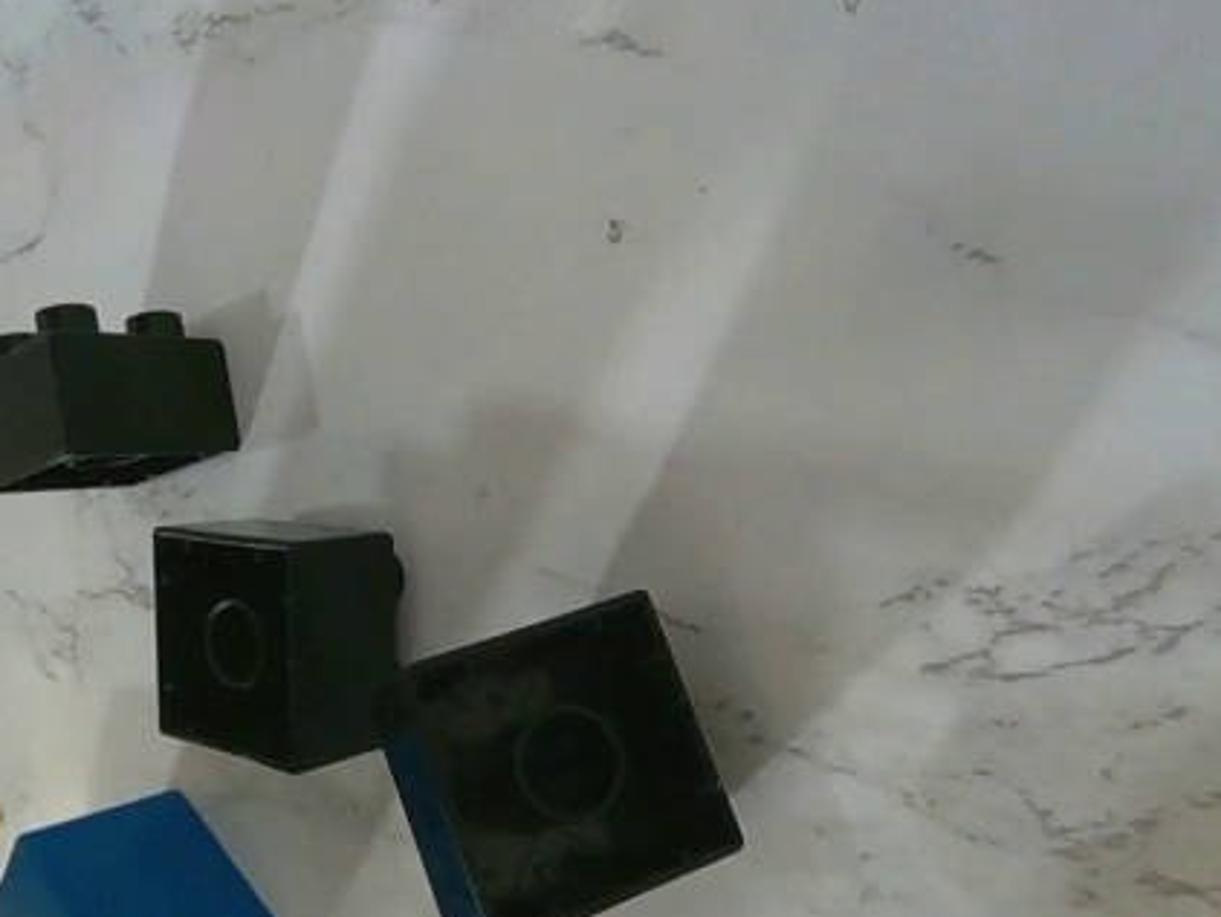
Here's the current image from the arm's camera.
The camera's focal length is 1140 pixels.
Not the length, the width: how wide is the square black brick at pixel column 551, row 762? Report lengths in cm. Roughly is fine. Leave out the unit.
3

Distance of the blue lego at pixel column 134, row 877 from the lens? Report lengths in cm. Roughly is fine. Leave out the unit.
19

How far from the camera would you say the square black brick at pixel column 551, row 762 is? Report lengths in cm. Roughly is fine. Leave out the unit.
13

